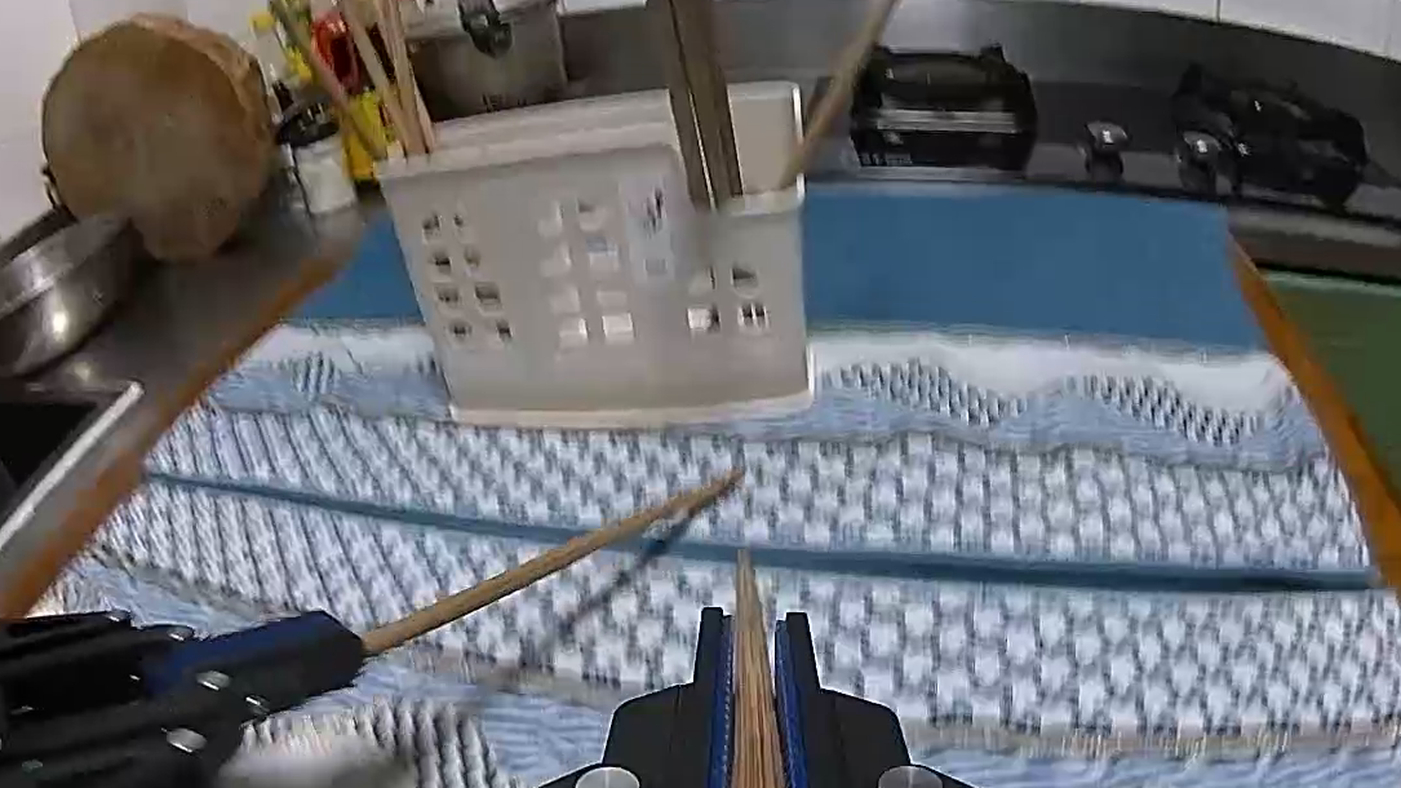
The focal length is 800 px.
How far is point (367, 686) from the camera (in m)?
0.28
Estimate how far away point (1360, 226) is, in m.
0.60
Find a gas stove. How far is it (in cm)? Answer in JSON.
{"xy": [941, 114], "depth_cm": 80.2}
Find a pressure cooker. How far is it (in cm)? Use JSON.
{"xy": [490, 49], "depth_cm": 82.5}
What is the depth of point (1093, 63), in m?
0.97
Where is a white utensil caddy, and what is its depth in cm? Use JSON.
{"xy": [576, 295], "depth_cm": 35.3}
